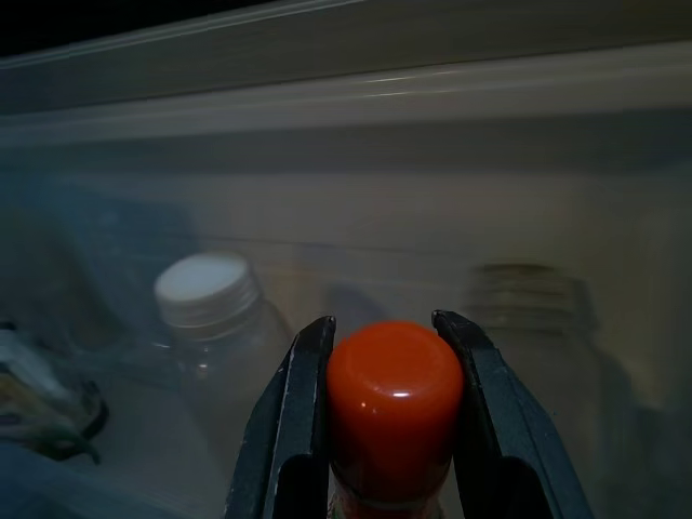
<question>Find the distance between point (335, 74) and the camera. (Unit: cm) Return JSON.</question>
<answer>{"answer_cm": 15.4}</answer>
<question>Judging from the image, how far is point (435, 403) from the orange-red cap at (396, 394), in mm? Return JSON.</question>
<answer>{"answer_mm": 7}</answer>
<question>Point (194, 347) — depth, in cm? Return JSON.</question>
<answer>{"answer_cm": 15.7}</answer>
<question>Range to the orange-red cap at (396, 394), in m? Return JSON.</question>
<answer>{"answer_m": 0.071}</answer>
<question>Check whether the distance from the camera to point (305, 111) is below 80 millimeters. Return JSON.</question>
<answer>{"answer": false}</answer>
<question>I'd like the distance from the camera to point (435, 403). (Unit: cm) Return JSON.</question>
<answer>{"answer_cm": 7.1}</answer>
